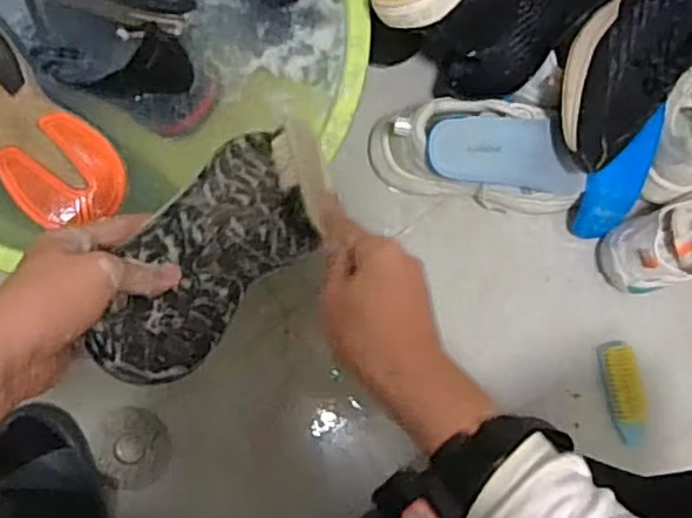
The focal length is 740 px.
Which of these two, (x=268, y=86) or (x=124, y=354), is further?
(x=268, y=86)

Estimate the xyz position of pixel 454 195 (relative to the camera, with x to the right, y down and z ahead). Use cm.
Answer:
(12.5, -7.4, 85.3)

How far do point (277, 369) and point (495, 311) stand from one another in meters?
0.254

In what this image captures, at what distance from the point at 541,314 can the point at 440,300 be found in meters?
0.118

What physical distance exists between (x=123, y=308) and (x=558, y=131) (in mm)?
505

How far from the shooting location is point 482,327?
32.91 inches

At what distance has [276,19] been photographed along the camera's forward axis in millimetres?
700

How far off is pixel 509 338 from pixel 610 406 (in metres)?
0.139

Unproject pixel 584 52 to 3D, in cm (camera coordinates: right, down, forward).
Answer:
(23.7, -20.5, 73.5)

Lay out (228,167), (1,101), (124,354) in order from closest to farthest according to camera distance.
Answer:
(124,354), (228,167), (1,101)

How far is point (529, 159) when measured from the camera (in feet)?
2.604

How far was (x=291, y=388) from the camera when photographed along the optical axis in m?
0.814

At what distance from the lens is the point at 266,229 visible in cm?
55.6

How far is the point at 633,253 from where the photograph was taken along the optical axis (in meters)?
0.801

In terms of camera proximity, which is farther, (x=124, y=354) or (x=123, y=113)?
(x=123, y=113)

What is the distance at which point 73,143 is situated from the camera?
0.651 m

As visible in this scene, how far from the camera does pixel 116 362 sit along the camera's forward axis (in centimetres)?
44.8

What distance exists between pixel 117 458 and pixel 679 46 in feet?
2.361

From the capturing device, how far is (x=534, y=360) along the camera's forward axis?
0.844 m

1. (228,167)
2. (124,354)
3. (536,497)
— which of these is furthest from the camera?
(228,167)

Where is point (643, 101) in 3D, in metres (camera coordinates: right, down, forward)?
(0.299, -0.159, 0.745)

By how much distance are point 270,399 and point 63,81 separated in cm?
38.6

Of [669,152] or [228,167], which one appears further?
[669,152]
